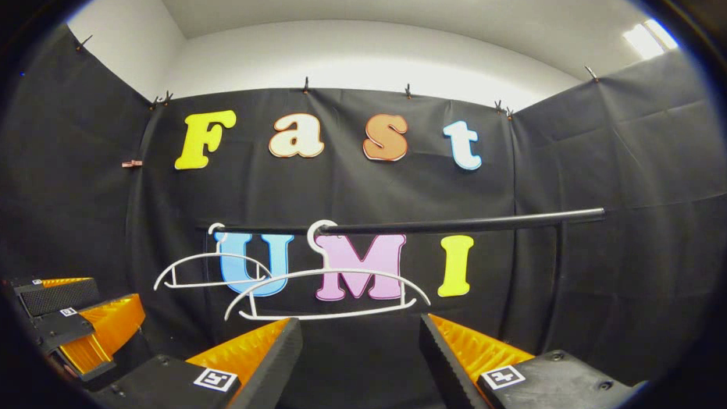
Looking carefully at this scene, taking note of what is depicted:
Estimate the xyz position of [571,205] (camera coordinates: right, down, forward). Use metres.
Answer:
(0.954, 0.005, 0.846)

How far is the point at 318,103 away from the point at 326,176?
1.349 feet

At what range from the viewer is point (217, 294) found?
2.622ft

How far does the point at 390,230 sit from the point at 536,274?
103.0cm

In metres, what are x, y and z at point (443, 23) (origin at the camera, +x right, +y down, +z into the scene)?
(0.828, -2.080, 1.793)

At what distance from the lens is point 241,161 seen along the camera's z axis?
0.92m

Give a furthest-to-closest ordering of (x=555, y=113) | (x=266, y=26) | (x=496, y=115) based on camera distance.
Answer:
(x=266, y=26) → (x=496, y=115) → (x=555, y=113)

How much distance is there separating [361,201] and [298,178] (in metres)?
0.27

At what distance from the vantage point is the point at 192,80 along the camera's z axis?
1.36m

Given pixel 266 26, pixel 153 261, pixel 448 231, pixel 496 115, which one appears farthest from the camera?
pixel 266 26

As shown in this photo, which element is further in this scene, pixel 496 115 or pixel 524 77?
pixel 524 77

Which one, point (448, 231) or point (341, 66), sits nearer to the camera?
point (448, 231)

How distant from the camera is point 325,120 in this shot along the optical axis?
102.7cm

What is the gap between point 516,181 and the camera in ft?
3.89

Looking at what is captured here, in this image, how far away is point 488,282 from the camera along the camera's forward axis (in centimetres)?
100.4

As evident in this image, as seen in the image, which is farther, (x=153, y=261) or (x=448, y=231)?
(x=153, y=261)

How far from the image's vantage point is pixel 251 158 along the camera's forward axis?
3.033ft

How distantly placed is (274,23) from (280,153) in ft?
6.41

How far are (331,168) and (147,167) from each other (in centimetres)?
86.7

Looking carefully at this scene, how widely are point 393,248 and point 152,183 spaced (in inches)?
42.73

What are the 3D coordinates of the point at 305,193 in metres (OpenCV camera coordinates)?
(-0.223, -0.049, 0.945)

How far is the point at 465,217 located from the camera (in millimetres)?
1047

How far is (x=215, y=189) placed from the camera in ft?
2.86
